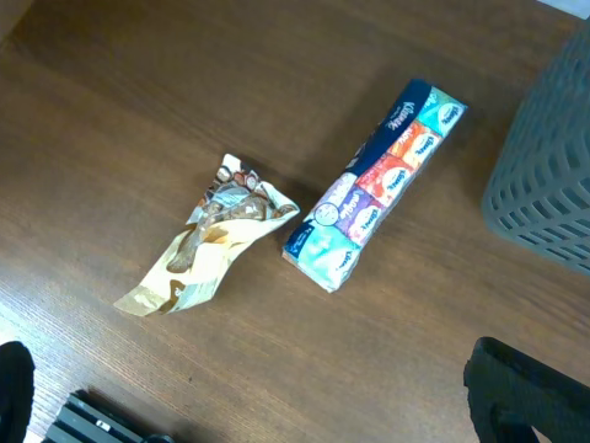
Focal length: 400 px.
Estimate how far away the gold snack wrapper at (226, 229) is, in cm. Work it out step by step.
Physical size ≈ 17.7 cm
Edge pixels: (165, 313), (263, 181)
Size in pixels = sqrt((263 - 165)^2 + (313 - 181)^2) = 164 px
Distance = focal length * physical size / size in pixels = 400 * 17.7 / 164 = 43.2 cm
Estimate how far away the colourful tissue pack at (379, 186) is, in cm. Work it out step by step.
Physical size ≈ 6.6 cm
Edge pixels: (349, 165), (398, 199)
Size in pixels = sqrt((398 - 349)^2 + (199 - 165)^2) = 60 px
Distance = focal length * physical size / size in pixels = 400 * 6.6 / 60 = 44.0 cm
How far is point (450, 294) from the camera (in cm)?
46.7
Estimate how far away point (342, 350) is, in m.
0.452
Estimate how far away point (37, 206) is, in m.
0.494
